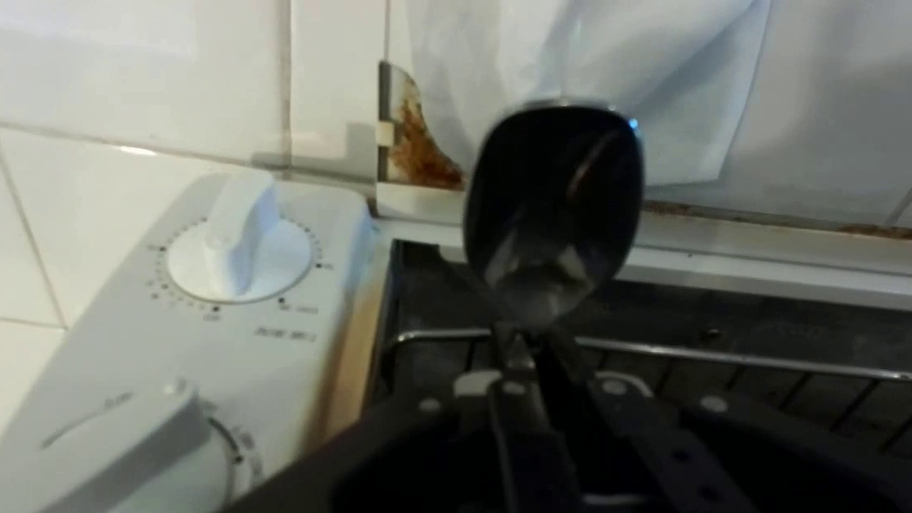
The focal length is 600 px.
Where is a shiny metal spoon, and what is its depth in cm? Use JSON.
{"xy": [555, 191], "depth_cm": 15.1}
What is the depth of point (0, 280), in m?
0.28
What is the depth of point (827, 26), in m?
0.18
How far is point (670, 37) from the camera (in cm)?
17.0
